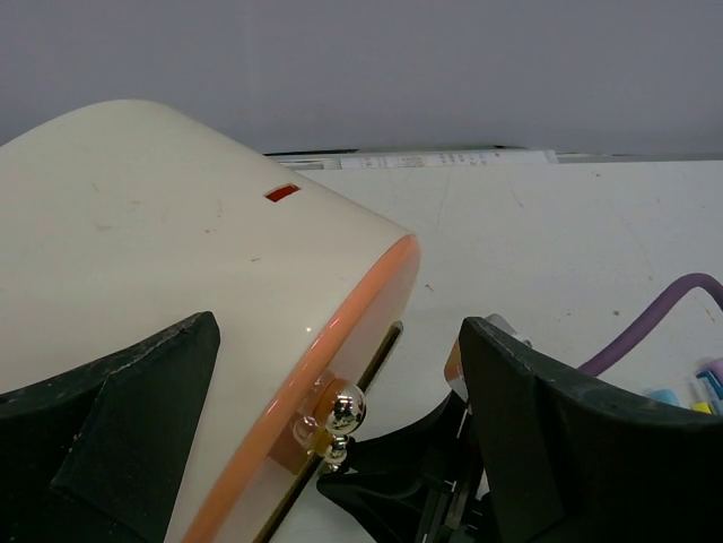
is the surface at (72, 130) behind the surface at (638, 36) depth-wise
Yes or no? No.
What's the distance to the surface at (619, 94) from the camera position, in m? 0.544
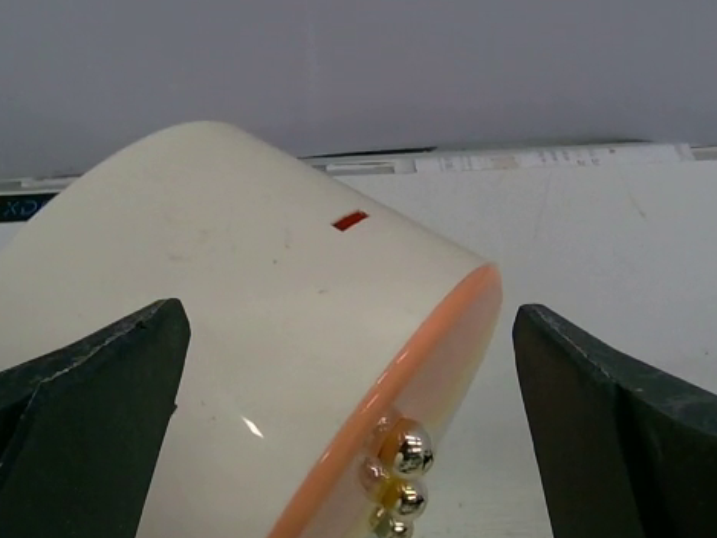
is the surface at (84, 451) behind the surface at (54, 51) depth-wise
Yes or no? No.
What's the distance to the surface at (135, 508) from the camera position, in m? 0.123
